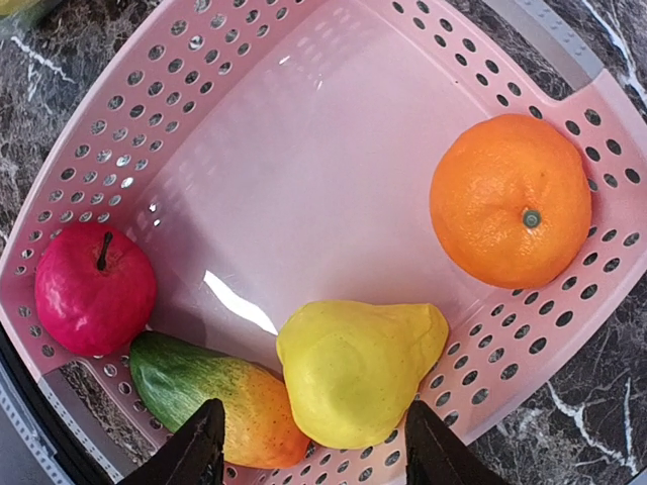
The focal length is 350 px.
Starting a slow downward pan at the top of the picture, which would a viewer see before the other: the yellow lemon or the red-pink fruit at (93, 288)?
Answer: The red-pink fruit
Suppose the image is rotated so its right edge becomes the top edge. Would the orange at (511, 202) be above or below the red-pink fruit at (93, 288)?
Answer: Above
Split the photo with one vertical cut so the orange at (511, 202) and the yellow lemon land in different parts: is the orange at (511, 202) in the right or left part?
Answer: Right
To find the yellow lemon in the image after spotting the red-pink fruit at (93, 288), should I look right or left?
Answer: Right
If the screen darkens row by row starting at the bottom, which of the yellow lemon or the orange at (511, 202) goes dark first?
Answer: The yellow lemon
